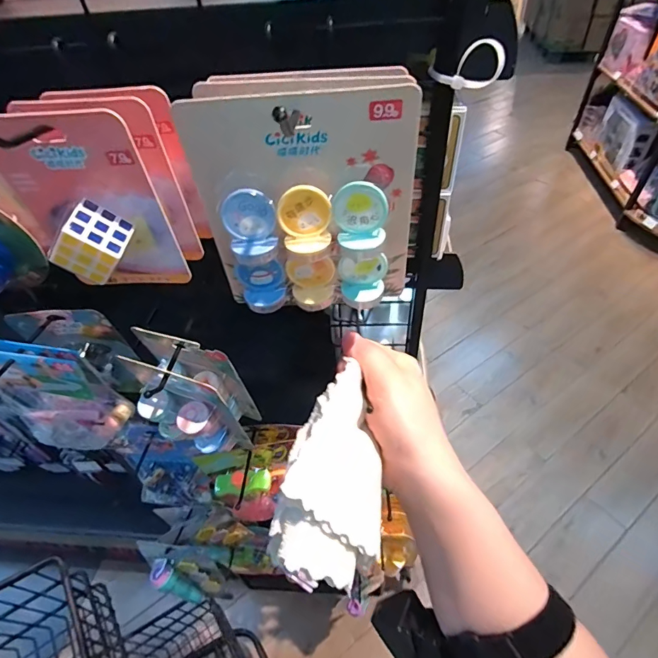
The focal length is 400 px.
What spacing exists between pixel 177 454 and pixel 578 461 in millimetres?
1698

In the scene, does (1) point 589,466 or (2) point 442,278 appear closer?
(2) point 442,278

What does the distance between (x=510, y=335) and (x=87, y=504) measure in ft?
6.779

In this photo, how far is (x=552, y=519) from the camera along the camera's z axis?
1517 millimetres

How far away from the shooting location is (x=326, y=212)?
22.2 centimetres

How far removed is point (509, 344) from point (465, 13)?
213.4 cm

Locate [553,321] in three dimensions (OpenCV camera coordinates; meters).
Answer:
(1.264, -0.042, 2.277)

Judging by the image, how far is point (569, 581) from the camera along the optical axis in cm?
130.4

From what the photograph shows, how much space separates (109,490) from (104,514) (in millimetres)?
78

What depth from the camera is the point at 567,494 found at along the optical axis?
158.1 centimetres

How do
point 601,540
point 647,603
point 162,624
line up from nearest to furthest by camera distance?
1. point 162,624
2. point 647,603
3. point 601,540

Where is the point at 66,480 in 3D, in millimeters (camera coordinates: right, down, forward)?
(-906, 521, 1394)

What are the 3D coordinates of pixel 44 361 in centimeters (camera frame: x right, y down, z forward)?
(-23.9, 2.8, 34.1)

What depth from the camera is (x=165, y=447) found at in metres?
0.558

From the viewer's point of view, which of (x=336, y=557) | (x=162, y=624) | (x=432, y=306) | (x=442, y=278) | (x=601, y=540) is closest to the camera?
(x=336, y=557)

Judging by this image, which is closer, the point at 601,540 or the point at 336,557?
the point at 336,557

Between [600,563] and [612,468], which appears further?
[612,468]

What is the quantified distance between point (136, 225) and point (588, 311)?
262.7 cm

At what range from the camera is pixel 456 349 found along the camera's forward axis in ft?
6.934

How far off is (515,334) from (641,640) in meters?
1.340

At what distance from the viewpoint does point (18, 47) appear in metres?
0.242

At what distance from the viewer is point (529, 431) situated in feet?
5.646

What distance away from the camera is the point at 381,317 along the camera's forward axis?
43.6cm
